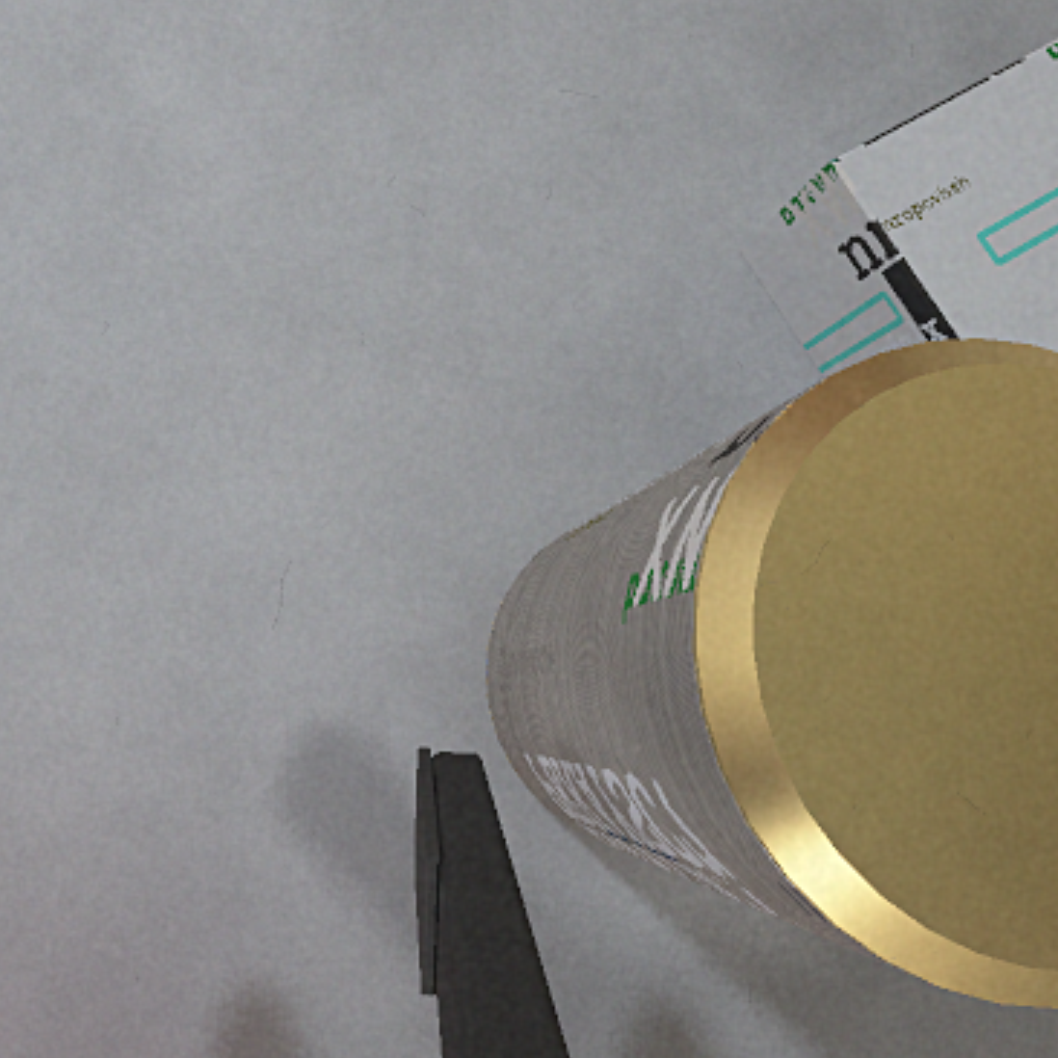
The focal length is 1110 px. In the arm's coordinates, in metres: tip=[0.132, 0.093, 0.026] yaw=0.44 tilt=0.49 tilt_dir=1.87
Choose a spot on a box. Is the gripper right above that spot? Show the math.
Box: pixel (1004, 226)
Where the gripper would land: (214, 768)
Error right in the picture ≈ 0.144 m
Error up in the picture ≈ 0.101 m
Picture right, in the arm's axes = (cos(yaw), sin(yaw)) = (cos(0.44), sin(0.44)) = (0.905, 0.426)
Picture up, in the arm's axes = (-sin(yaw), cos(yaw)) = (-0.426, 0.905)
Move = error right * picture right + error up * picture up = 0.144 * (0.905, 0.426) + 0.101 * (-0.426, 0.905) = (0.087, 0.153) m
New position = tip + move = (0.132, 0.093) + (0.087, 0.153) = (0.219, 0.246) m
Length of the move = sqrt(0.087^2 + 0.153^2) = 0.176 m
Lined up (within 0.02 m)? 0.176 >= 0.02, so no
